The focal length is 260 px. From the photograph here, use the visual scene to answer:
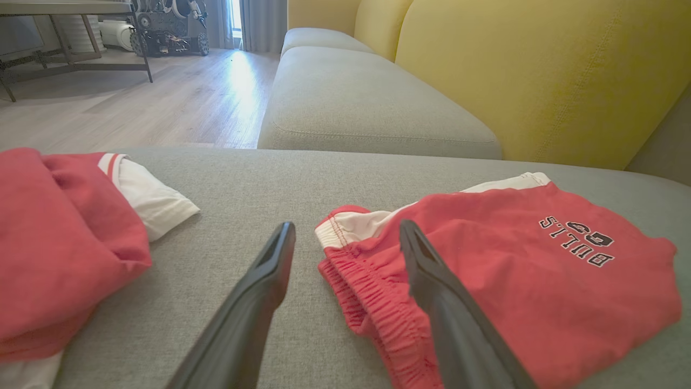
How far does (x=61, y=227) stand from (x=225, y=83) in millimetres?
2126

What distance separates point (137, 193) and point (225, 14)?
11.956 ft

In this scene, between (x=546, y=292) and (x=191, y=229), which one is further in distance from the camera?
(x=191, y=229)

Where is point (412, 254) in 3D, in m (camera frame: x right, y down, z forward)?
(0.022, 0.016, 0.087)

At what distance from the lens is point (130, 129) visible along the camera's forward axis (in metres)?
1.17

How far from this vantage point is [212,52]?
111.72 inches

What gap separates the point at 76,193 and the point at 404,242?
189 millimetres

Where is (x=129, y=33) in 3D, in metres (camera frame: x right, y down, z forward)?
(-2.044, -1.633, 2.371)

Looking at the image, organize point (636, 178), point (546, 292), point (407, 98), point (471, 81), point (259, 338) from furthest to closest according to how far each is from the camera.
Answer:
point (471, 81), point (407, 98), point (636, 178), point (546, 292), point (259, 338)

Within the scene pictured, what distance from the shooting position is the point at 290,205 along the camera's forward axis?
250 millimetres

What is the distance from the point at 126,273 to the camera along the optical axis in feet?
0.43

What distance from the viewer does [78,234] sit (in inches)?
5.07

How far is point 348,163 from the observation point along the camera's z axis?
1.140ft

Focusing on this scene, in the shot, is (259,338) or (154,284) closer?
(259,338)

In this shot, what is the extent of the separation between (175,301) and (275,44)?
3.69 metres

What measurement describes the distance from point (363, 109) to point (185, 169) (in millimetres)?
402

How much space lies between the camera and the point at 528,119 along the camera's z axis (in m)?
0.59

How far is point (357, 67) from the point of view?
94.0 centimetres

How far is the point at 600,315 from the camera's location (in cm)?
15.2

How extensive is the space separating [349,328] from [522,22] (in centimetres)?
80.5

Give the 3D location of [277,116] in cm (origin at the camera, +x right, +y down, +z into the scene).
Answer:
(-14.3, -18.8, 55.3)

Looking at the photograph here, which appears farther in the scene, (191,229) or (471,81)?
(471,81)

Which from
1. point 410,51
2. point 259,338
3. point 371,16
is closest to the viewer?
point 259,338
